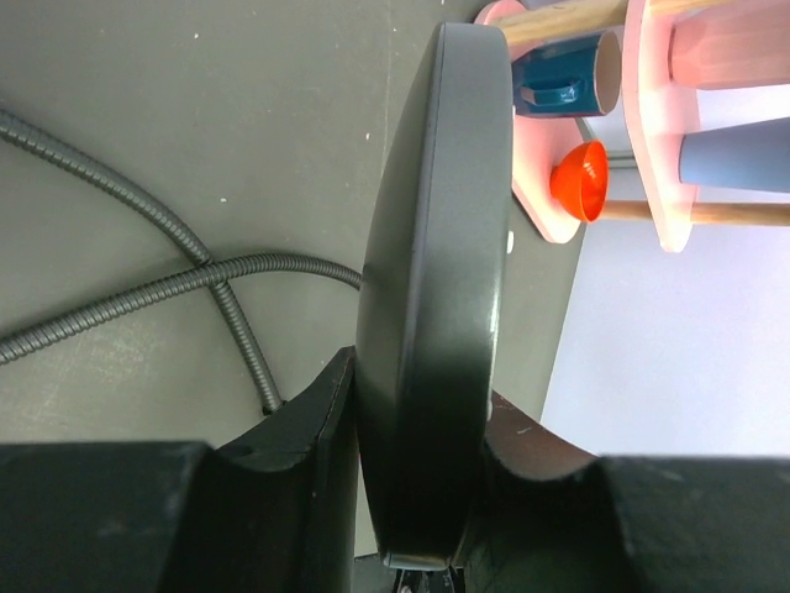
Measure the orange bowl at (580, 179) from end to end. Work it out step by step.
True span: about 10.1 cm
Edge pixels: (576, 218), (581, 143)
Span in pixels = sqrt((581 - 576)^2 + (218 - 143)^2) = 75 px
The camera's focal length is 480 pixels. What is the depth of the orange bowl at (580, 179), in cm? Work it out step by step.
Depth = focal length * true span / span in pixels = 480 * 10.1 / 75 = 64.6 cm
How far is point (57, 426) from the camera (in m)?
0.281
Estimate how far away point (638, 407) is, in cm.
81.6
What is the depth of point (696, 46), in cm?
45.9
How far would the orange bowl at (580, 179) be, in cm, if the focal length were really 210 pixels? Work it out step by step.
Depth = focal length * true span / span in pixels = 210 * 10.1 / 75 = 28.3 cm
